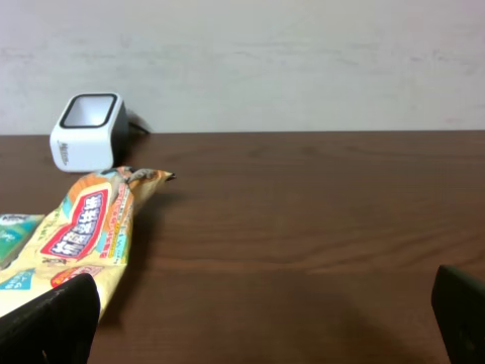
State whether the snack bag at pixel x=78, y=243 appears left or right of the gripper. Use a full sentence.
With respect to the fingers, the snack bag at pixel x=78, y=243 is located on the left.
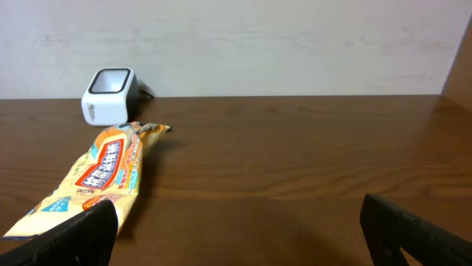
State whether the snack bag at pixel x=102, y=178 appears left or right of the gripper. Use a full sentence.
With respect to the fingers, the snack bag at pixel x=102, y=178 is located on the left.
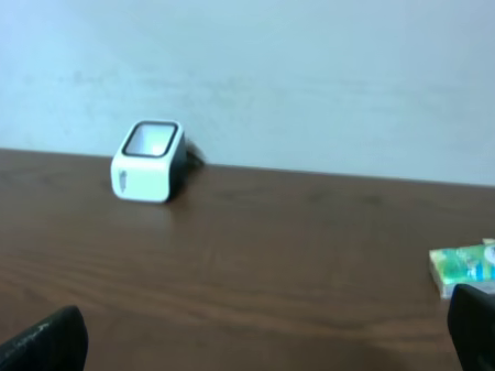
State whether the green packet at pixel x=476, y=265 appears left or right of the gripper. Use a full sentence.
With respect to the fingers, the green packet at pixel x=476, y=265 is located on the right.
